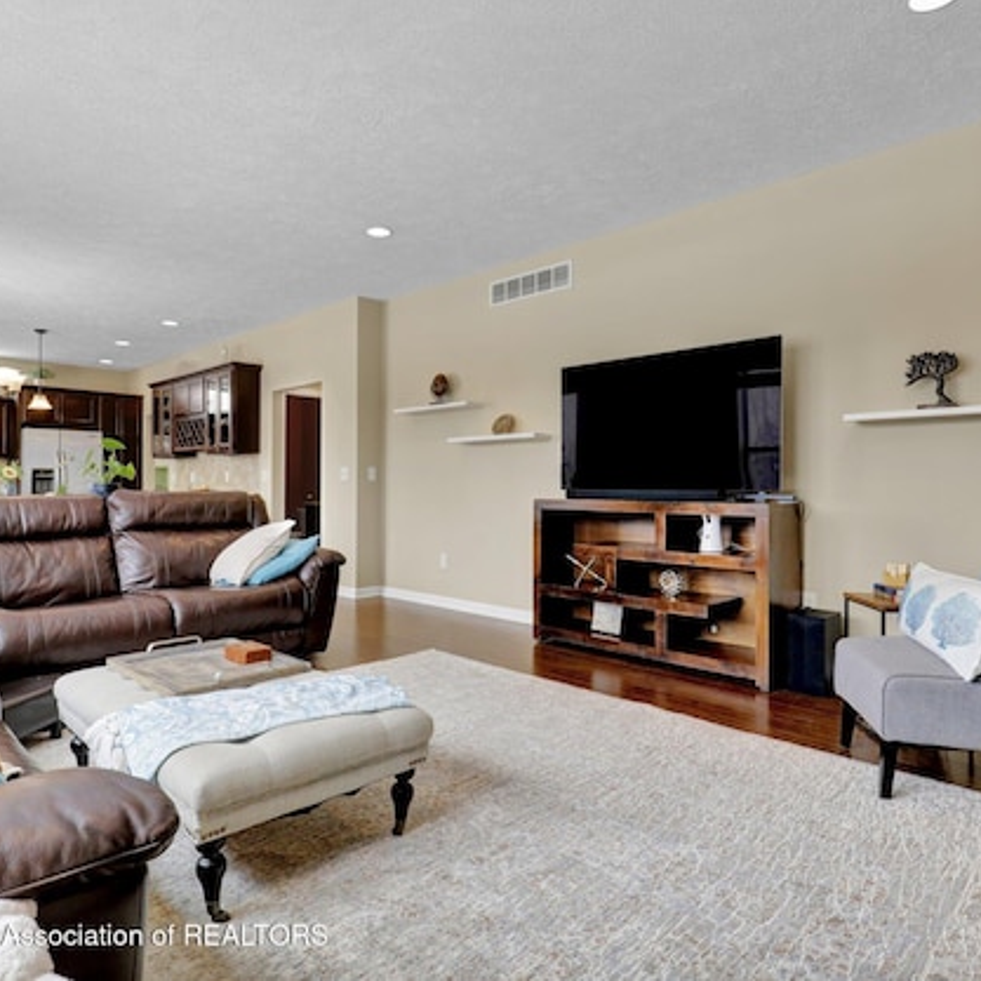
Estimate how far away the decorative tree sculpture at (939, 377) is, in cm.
330.3
